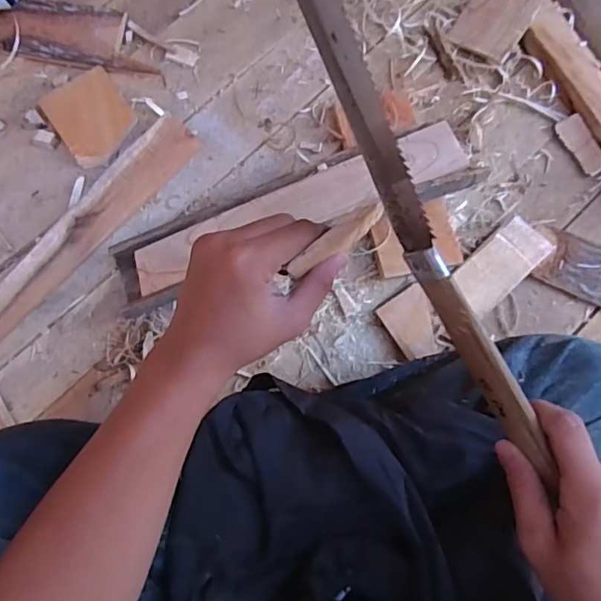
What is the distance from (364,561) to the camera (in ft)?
1.38

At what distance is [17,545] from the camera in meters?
0.30

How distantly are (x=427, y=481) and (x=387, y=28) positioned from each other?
0.59 metres

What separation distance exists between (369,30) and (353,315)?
0.40 metres

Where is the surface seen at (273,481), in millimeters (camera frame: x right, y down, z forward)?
(-22, 135, 401)

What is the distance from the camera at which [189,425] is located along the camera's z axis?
33.3cm

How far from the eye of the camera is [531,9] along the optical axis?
70.9 centimetres

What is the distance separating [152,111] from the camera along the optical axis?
66.7cm

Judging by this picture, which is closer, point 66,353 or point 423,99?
point 66,353

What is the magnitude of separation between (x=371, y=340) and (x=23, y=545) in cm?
42.4

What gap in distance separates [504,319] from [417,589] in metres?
0.35

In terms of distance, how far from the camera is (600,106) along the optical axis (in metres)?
0.69

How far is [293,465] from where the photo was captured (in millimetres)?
413

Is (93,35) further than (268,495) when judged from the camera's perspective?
Yes

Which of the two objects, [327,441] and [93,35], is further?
[93,35]

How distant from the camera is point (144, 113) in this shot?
0.66 m

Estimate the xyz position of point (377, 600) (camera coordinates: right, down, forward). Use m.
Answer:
(0.057, 0.229, 0.420)

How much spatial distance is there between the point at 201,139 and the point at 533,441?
1.697 ft

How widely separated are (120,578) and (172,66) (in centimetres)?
60.6

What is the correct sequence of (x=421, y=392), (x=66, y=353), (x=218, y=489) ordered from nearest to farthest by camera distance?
1. (x=218, y=489)
2. (x=421, y=392)
3. (x=66, y=353)

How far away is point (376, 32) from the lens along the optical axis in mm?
728

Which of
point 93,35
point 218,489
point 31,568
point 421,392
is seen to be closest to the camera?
point 31,568

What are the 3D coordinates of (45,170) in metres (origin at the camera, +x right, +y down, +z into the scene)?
(-0.321, -0.163, 0.639)
